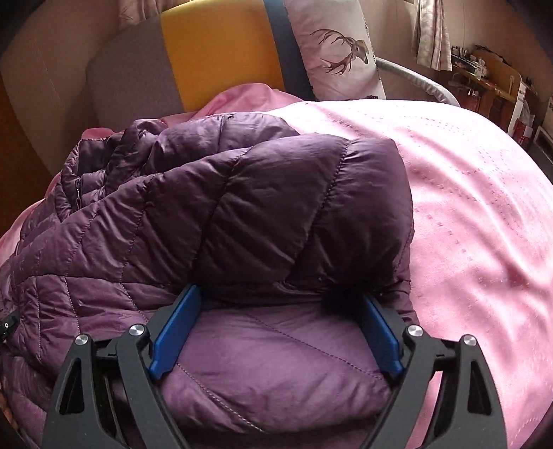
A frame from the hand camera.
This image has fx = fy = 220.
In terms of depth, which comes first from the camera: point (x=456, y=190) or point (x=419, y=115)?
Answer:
point (x=456, y=190)
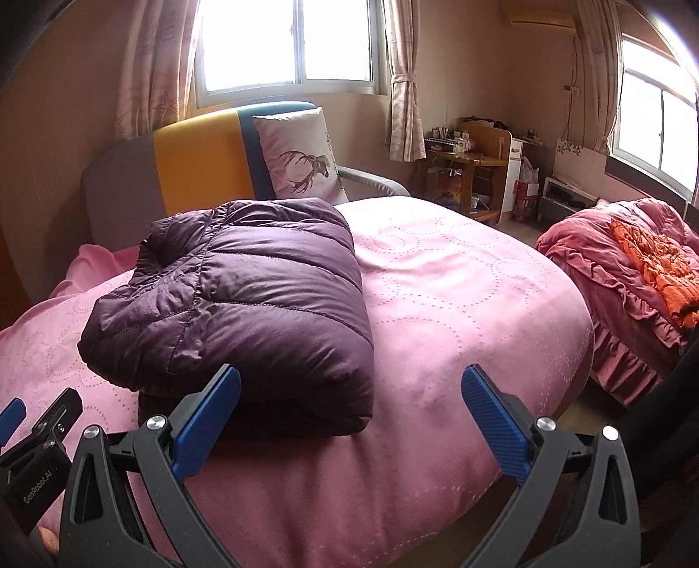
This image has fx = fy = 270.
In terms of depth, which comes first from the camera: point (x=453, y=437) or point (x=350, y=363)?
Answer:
point (x=350, y=363)
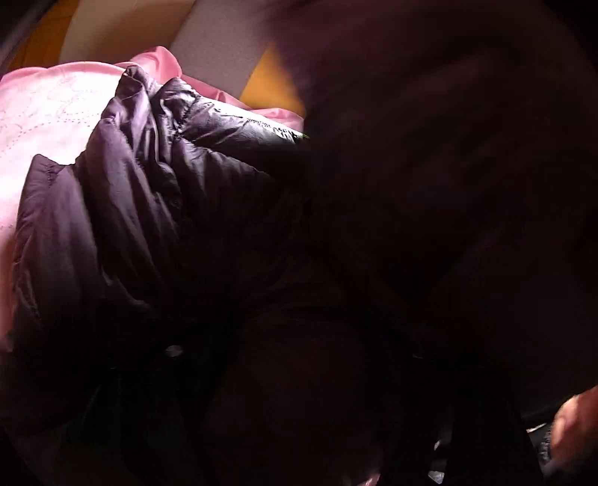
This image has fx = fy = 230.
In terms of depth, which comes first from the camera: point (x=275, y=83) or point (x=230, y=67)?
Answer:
point (x=230, y=67)
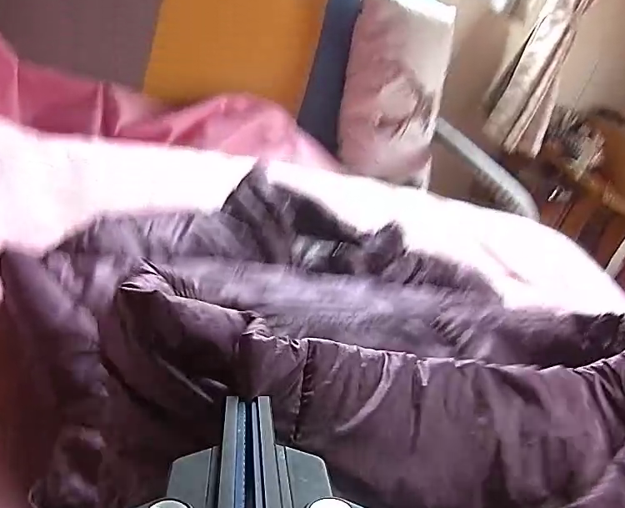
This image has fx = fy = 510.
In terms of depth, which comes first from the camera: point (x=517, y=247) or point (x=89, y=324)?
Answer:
point (x=89, y=324)
